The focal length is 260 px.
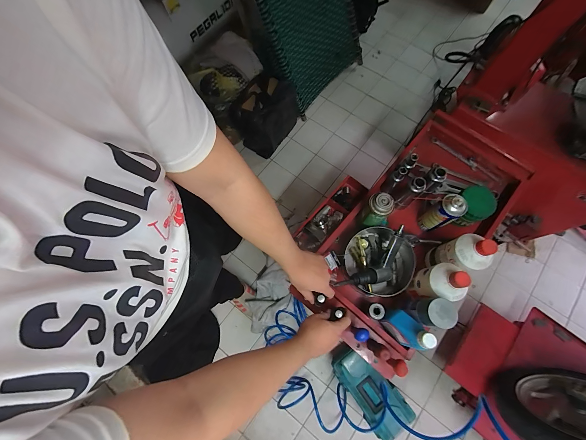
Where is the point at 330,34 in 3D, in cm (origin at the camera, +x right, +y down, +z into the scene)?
(23.4, -117.0, 164.1)

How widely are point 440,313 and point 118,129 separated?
2.081 ft

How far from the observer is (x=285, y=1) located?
1.32 m

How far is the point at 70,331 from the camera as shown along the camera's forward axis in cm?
19.7

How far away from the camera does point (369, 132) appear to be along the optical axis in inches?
70.14

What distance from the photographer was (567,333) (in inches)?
48.45

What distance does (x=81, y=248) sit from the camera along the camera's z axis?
22.5 cm

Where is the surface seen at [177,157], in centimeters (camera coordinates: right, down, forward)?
(-12.9, -7.0, 28.9)

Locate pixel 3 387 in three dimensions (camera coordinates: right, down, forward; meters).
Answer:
(-0.173, 0.100, 0.155)

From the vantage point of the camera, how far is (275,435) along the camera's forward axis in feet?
4.02

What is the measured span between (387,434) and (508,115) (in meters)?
1.59

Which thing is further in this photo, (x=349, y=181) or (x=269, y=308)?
(x=269, y=308)

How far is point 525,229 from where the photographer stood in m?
1.36

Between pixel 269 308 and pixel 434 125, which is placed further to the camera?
pixel 269 308

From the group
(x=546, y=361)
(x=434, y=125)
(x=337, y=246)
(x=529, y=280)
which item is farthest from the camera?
(x=529, y=280)

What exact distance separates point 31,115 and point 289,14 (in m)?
1.60

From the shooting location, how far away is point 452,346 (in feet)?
4.29

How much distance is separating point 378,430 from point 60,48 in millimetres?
1419

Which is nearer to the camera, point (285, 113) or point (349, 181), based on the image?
point (349, 181)

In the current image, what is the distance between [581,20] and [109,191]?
245.1 centimetres

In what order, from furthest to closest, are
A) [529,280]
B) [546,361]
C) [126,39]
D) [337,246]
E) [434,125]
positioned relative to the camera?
[529,280] → [546,361] → [434,125] → [337,246] → [126,39]

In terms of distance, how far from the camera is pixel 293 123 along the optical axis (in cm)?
150.2

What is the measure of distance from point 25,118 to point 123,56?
0.08m
